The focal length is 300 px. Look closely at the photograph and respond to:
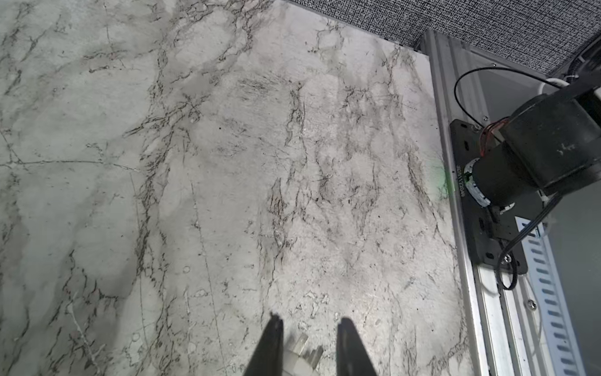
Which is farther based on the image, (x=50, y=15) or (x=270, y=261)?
(x=50, y=15)

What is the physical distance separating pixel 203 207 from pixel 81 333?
117 millimetres

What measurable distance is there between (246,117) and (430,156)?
9.49 inches

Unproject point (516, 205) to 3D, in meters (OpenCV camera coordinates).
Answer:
(0.281, 0.020, 0.387)

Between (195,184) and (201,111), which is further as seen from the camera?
(201,111)

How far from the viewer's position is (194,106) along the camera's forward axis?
1.039ft

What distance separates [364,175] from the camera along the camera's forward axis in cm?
34.5

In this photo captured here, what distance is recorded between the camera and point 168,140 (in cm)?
29.2

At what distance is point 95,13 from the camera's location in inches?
12.95

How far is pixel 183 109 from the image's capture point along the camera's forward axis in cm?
31.1

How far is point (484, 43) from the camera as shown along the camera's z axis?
54.1 centimetres

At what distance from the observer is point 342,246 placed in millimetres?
299

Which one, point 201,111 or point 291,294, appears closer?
point 291,294

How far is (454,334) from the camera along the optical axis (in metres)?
0.29

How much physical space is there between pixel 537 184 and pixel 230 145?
0.32 m

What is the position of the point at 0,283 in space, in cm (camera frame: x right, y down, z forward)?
(-20.7, 6.1, 21.3)

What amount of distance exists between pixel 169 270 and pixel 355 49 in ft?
1.23

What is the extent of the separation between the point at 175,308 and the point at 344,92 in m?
0.30

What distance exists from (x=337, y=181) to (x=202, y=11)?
0.28 metres

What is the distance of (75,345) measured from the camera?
212mm

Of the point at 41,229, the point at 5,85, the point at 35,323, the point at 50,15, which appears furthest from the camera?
the point at 50,15

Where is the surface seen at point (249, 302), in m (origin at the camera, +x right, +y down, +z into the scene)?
(-0.042, 0.088, 0.254)

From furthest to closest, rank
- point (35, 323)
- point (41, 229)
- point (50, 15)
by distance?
point (50, 15) → point (41, 229) → point (35, 323)
